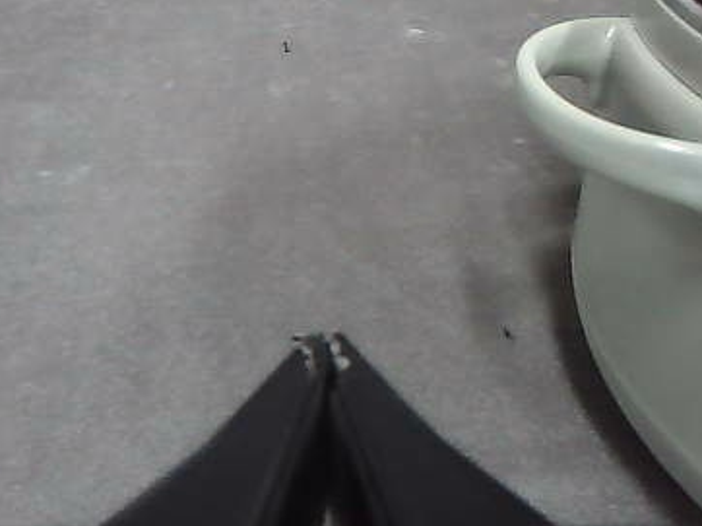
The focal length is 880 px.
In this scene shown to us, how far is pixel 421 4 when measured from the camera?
21.35 inches

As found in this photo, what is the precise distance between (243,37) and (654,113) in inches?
13.81

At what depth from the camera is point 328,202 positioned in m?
0.373

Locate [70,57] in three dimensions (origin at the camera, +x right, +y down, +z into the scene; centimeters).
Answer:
(-16.2, -11.8, 49.6)

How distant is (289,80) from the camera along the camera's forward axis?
46.4 centimetres

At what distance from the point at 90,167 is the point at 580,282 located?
23.2 cm

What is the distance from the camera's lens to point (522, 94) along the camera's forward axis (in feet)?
0.662

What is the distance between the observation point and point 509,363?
29.5cm

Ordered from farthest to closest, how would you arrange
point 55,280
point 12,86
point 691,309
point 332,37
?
point 332,37 > point 12,86 > point 55,280 > point 691,309

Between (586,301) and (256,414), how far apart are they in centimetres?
18.8

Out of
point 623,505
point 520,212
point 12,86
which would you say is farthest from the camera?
point 12,86

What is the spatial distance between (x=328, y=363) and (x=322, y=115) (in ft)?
1.068

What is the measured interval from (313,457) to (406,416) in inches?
0.60

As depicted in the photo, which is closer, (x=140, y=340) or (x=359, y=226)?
(x=140, y=340)

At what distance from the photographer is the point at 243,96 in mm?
452

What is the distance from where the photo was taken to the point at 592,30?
220 millimetres

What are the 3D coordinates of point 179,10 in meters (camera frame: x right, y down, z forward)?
(-0.109, -0.161, 0.547)

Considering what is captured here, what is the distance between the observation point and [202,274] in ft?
1.105

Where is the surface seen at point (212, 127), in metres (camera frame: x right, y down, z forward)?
(-0.068, -0.067, 0.426)

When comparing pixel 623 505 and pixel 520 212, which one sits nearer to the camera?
pixel 623 505

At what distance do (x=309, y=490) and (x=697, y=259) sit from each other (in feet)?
0.428

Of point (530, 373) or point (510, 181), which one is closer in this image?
point (530, 373)

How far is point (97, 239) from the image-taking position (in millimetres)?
356
